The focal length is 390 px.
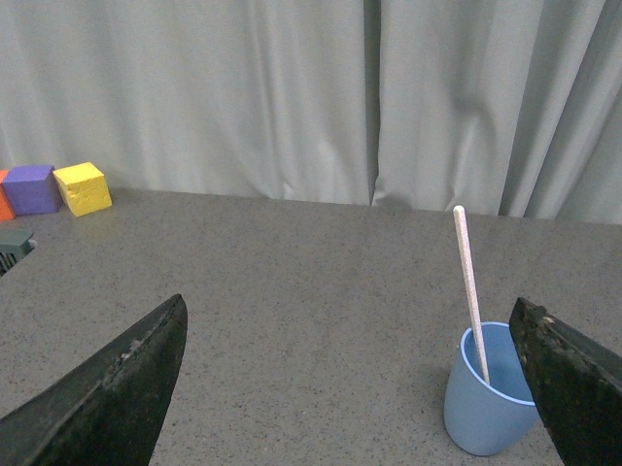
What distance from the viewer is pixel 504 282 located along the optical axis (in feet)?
1.794

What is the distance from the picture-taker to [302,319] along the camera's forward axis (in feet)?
1.508

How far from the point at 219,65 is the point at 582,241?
0.657m

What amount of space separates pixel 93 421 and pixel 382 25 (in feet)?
1.943

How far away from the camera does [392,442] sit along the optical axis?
33.9cm

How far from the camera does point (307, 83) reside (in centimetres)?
59.5

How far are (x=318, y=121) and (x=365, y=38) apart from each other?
140 mm

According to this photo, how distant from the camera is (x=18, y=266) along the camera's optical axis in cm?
52.2

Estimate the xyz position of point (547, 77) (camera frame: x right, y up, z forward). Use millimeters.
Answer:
(358, 244, 581)

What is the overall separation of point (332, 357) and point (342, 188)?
0.351 meters

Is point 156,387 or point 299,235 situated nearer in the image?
point 156,387

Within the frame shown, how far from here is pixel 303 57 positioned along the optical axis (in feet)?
1.893

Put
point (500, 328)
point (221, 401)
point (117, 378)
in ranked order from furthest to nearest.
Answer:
point (221, 401) → point (500, 328) → point (117, 378)

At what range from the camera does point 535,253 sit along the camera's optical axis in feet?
2.006

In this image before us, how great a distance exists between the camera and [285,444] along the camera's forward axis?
334 mm

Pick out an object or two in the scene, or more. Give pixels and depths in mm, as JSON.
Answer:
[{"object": "purple block", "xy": [31, 188], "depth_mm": 607}, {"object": "yellow block", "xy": [83, 186], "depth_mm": 616}, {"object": "cup", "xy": [486, 403], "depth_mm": 285}]

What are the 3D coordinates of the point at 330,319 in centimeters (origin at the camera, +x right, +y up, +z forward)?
(2.4, -9.6, 46.2)

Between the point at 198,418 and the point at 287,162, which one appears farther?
the point at 287,162
